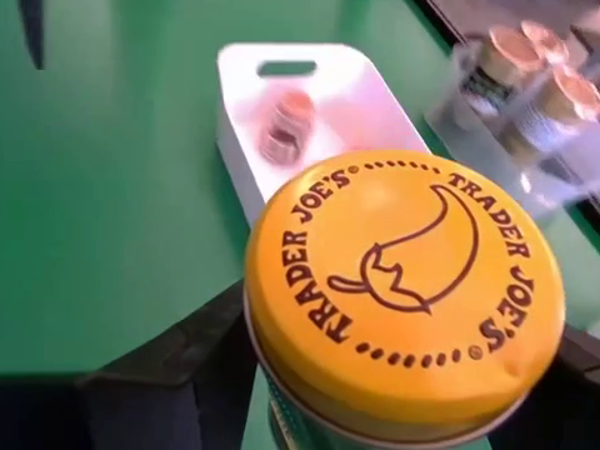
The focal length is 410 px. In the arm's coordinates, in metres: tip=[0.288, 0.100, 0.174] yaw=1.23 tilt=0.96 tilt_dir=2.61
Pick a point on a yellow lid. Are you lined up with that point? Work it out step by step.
Yellow lid: pixel (405, 283)
Going straight down, the gripper lands at: (361, 294)
Error right in the picture ~ -0.009 m (as if seen from straight overhead; perspective puts the point's pixel right of the landing spot)
Error up in the picture ~ -0.016 m (as if seen from straight overhead; perspective puts the point's pixel above the landing spot)
Picture right, in the arm's axes = (cos(yaw), sin(yaw)) = (cos(1.23), sin(1.23)) = (0.334, 0.942)
Picture up, in the arm's axes = (-sin(yaw), cos(yaw)) = (-0.942, 0.334)
Move = error right * picture right + error up * picture up = -0.009 * (0.334, 0.942) + (-0.016) * (-0.942, 0.334) = (0.012, -0.014) m
Goal = tip + move = (0.288, 0.100) + (0.012, -0.014) = (0.300, 0.086) m
Length of the move = sqrt(0.012**2 + (-0.014)**2) = 0.018 m
Lined up (within 0.02 m)? 0.018 < 0.02, so yes
